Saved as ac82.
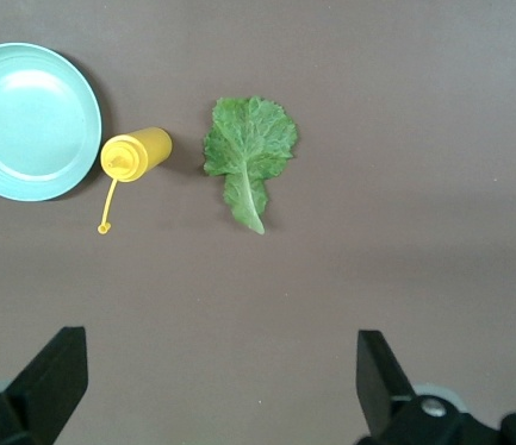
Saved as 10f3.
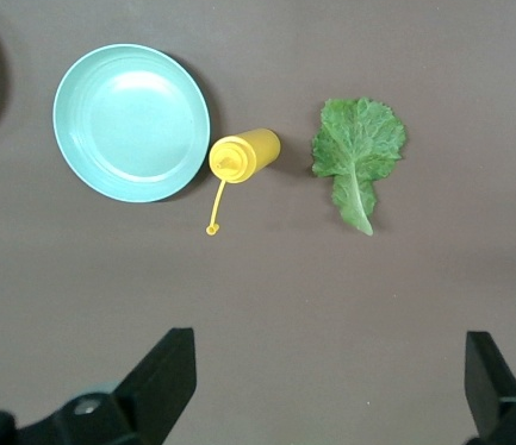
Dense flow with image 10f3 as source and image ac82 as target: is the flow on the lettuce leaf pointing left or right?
Left

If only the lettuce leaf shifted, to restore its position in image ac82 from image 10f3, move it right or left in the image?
Left

